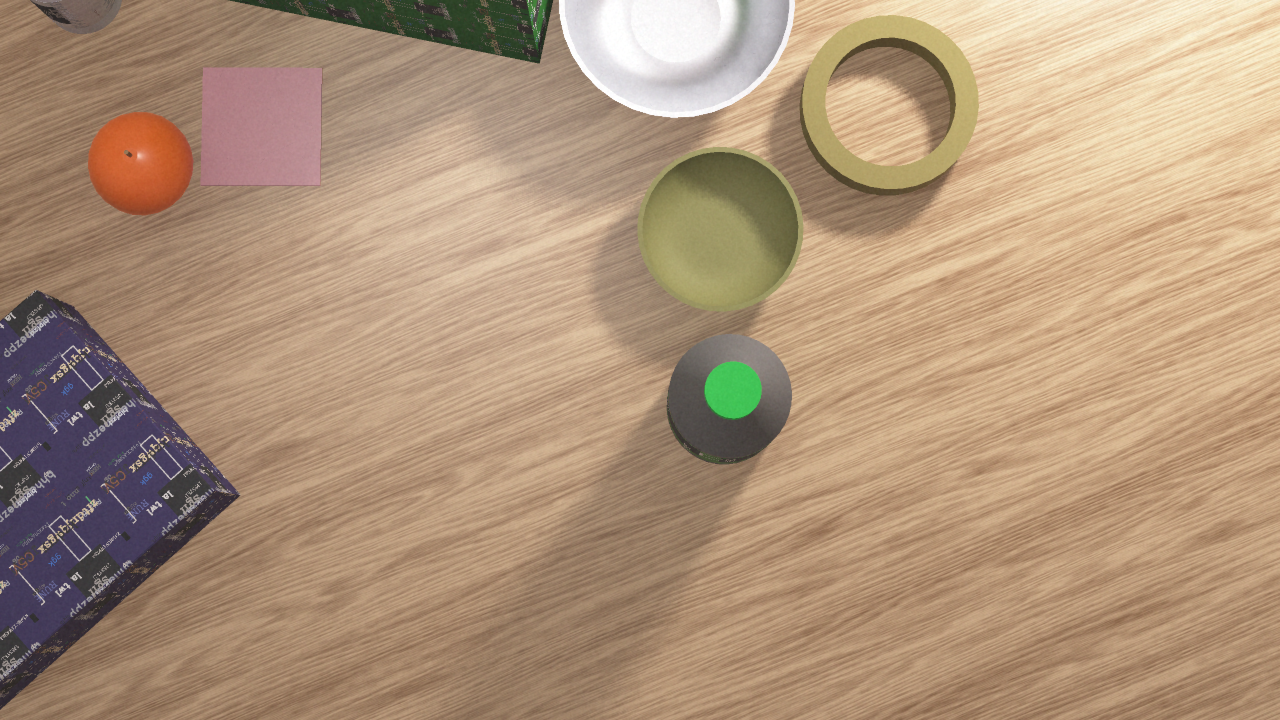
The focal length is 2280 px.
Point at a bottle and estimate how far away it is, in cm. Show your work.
Location: (728, 399)
Opposite edges: (681, 444), (773, 352)
Size in pixels = sqrt((773 - 681)^2 + (444 - 352)^2) = 130 px
Physical size: about 7.1 cm
Distance from the camera = focal length * physical size / size in pixels = 2280 * 7.1 / 130 = 124.5 cm
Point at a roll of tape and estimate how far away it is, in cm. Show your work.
Location: (913, 42)
Opposite edges: (861, 190), (917, 20)
Size in pixels = sqrt((917 - 861)^2 + (190 - 20)^2) = 179 px
Physical size: about 10.6 cm
Distance from the camera = focal length * physical size / size in pixels = 2280 * 10.6 / 179 = 135.0 cm
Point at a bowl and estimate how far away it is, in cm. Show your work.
Location: (720, 229)
Opposite edges: (642, 255), (798, 203)
Size in pixels = sqrt((798 - 642)^2 + (255 - 203)^2) = 164 px
Physical size: about 9.6 cm
Distance from the camera = focal length * physical size / size in pixels = 2280 * 9.6 / 164 = 133.5 cm
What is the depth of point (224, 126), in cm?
134.9
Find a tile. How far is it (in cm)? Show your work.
Location: (261, 127)
Opposite edges: (202, 126), (321, 126)
Size in pixels = 321 - 202 = 119 px
Physical size: about 7.0 cm
Distance from the camera = focal length * physical size / size in pixels = 2280 * 7.0 / 119 = 134.1 cm
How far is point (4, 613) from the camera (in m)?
1.24
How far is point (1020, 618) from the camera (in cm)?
132.6
